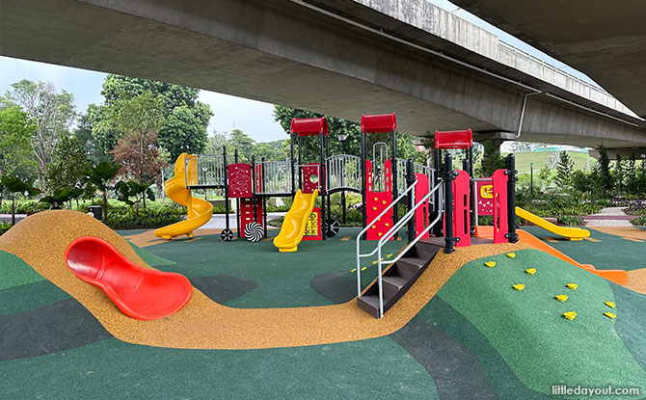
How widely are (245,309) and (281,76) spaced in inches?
319

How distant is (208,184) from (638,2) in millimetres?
13344

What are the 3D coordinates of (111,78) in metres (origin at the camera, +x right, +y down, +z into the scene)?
(-22.61, -12.98, 44.34)

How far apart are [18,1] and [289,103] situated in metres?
9.28

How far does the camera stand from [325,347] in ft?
15.9

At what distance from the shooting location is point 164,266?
8219mm

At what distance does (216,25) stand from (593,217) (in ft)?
58.6

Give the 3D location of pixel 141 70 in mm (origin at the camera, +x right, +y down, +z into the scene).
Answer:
(-4899, -3483, 11188)

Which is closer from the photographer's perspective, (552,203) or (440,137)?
(440,137)

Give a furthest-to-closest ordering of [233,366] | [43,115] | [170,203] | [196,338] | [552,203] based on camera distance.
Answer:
[43,115] → [170,203] → [552,203] → [196,338] → [233,366]

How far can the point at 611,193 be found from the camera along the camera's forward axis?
27.9m

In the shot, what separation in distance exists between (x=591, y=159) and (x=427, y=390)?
8998cm

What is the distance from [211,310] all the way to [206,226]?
14.6 m

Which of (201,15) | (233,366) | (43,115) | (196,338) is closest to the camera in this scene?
(233,366)

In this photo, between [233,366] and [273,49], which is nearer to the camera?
[233,366]

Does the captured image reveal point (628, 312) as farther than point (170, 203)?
No

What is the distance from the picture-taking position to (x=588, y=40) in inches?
398

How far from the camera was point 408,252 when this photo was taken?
6598mm

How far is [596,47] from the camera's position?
10672 mm

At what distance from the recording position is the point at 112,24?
8.41 m

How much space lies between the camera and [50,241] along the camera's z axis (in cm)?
606

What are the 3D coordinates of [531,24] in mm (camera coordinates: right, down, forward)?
(4621, -3885, 9188)

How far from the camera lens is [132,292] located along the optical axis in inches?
263
